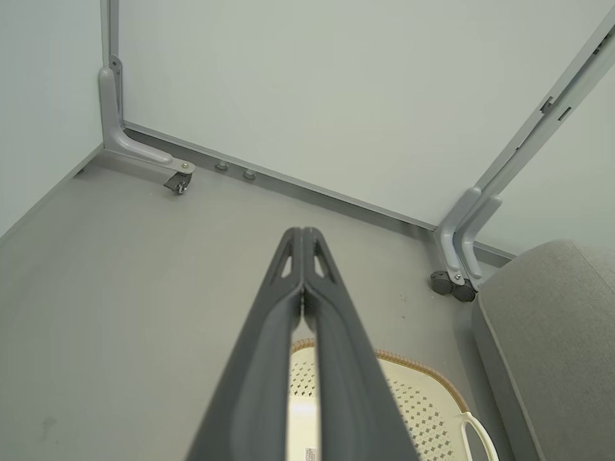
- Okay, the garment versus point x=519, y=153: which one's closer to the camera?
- Not in view
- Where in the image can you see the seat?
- x=575, y=345
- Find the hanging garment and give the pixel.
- Not in frame
